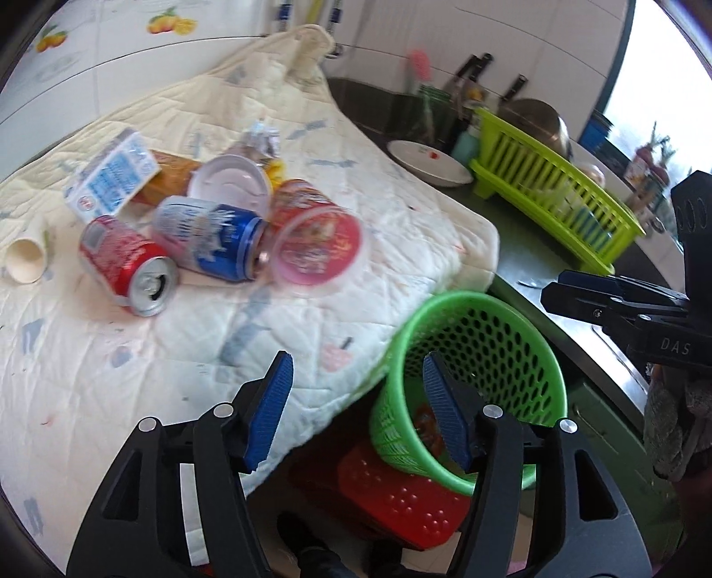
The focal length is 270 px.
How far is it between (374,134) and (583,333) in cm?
64.3

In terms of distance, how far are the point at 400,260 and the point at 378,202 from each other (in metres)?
0.117

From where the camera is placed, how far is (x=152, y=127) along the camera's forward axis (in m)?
0.312

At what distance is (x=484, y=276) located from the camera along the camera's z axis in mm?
353

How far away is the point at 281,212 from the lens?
8.90 inches

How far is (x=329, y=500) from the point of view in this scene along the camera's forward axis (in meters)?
0.378

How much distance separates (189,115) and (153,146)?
8.4 centimetres

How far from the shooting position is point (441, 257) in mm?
331

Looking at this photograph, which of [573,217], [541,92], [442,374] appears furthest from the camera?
[541,92]

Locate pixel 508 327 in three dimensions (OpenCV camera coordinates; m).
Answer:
(0.226, 0.060, 0.366)

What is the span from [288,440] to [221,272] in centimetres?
14.7

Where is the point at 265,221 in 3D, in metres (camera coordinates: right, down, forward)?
(-0.080, -0.057, 0.223)

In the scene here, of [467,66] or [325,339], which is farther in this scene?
[467,66]

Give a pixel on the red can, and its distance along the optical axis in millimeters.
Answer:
[127,267], 151 millimeters

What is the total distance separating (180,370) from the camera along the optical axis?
0.174 m

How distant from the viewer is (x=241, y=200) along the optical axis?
262mm

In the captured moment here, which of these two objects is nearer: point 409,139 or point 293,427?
point 293,427

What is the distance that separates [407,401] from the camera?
1.563 feet

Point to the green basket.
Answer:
[472,383]
